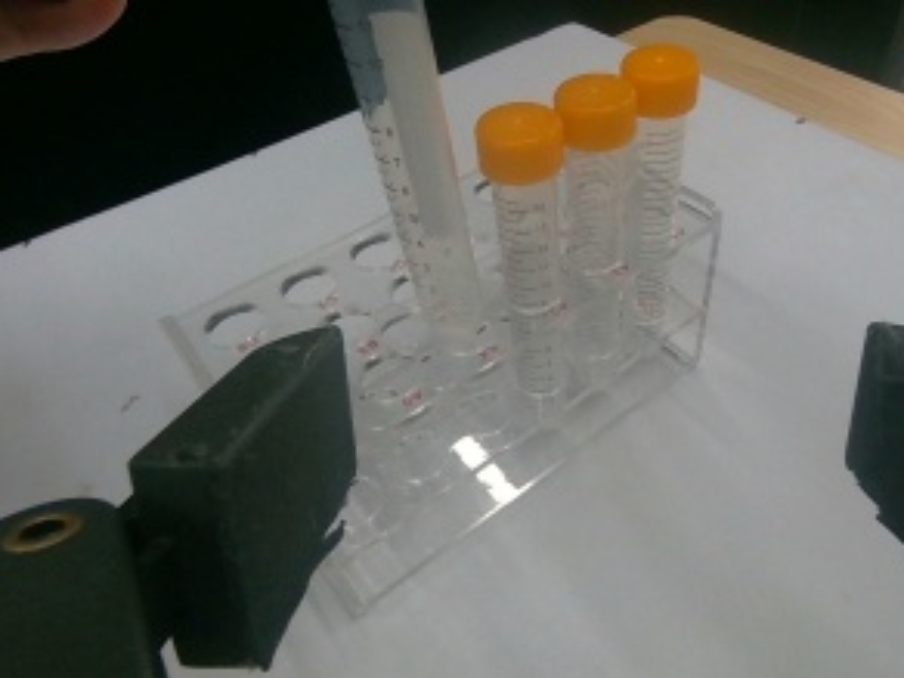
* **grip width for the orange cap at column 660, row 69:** 17 mm
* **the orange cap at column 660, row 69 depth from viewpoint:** 172 mm
